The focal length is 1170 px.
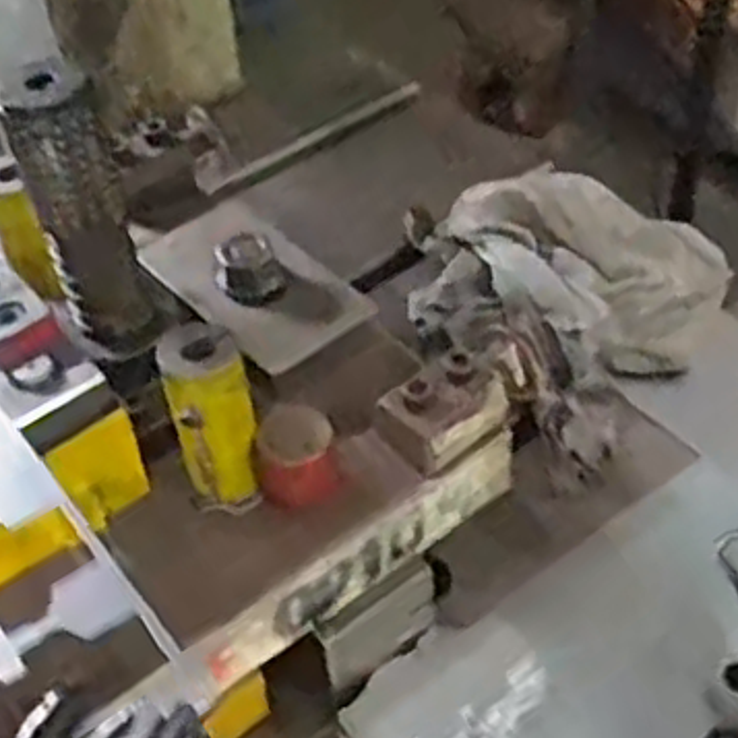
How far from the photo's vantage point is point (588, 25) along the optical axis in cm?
281.1

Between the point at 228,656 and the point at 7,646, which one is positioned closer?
the point at 7,646

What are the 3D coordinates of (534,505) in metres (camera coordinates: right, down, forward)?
(0.110, 0.091, 0.775)

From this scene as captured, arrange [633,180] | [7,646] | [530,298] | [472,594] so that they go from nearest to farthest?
[7,646] → [472,594] → [530,298] → [633,180]

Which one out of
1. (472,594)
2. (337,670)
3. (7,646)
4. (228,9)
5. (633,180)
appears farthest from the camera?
(633,180)

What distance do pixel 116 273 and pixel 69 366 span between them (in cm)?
6.0

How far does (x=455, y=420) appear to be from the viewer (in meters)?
0.619

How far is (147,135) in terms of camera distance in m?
0.815

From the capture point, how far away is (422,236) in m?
0.985

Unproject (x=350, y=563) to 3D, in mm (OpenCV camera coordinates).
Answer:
(-10, 102, 612)

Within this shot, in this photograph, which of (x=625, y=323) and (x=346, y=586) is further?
(x=625, y=323)

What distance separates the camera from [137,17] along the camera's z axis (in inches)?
42.50

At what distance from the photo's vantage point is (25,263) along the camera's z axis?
0.707 m

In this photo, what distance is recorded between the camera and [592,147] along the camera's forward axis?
8.257 ft

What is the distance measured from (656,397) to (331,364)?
269 millimetres

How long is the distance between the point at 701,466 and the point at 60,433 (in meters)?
0.434

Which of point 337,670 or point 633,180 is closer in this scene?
point 337,670

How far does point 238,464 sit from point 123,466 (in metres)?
0.061

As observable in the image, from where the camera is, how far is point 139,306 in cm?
62.8

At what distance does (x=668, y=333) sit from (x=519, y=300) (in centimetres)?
11.2

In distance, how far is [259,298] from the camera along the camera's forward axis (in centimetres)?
70.7

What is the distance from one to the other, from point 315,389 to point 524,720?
0.223 metres

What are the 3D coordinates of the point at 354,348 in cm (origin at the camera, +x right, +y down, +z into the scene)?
(-0.9, -1.2, 70.0)
